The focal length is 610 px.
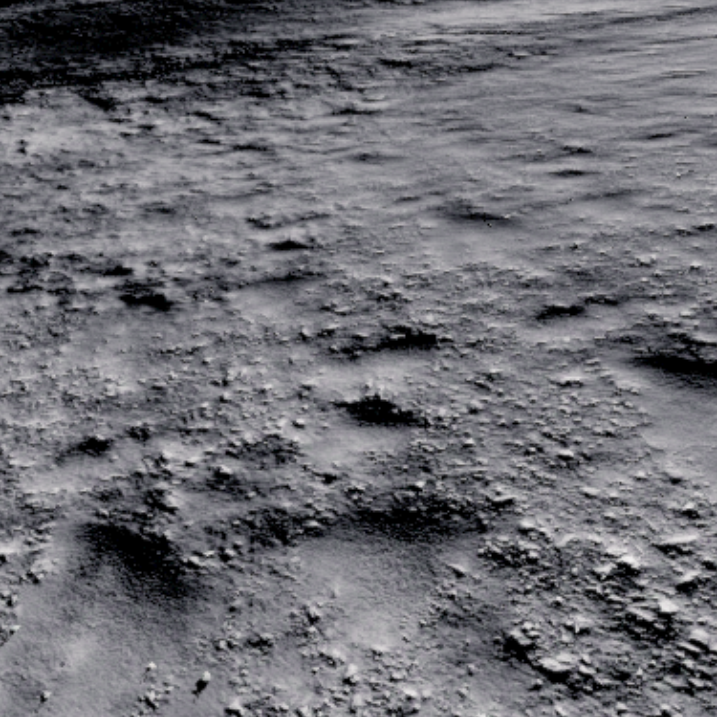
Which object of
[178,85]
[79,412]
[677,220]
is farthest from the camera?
[178,85]

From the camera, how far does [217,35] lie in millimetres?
31332

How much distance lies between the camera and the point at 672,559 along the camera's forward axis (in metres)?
3.07

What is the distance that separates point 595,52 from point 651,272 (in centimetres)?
1469

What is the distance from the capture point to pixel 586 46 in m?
18.5

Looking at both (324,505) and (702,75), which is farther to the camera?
(702,75)

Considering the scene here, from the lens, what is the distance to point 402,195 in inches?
360

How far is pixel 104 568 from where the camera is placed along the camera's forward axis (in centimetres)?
368

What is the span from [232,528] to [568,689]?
2129 millimetres

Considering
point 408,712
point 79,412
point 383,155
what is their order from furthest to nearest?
1. point 383,155
2. point 79,412
3. point 408,712

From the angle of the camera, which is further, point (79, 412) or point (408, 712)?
point (79, 412)

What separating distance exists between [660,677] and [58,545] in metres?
3.54

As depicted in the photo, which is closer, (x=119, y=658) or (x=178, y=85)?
(x=119, y=658)

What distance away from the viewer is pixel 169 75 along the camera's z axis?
82.0 feet

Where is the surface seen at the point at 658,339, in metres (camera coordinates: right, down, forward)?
(2.37, -0.14, 4.82)

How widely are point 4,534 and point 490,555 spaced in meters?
3.24

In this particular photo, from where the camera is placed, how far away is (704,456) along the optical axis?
366 centimetres

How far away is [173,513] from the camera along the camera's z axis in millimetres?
4008

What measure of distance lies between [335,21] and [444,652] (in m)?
33.4

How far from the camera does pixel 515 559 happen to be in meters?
3.23

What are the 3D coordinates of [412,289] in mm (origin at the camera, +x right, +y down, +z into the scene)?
(556, -688, 6343)

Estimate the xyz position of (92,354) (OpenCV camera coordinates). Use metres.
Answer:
(-2.71, -0.02, 6.28)

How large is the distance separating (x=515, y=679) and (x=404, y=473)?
1.53m
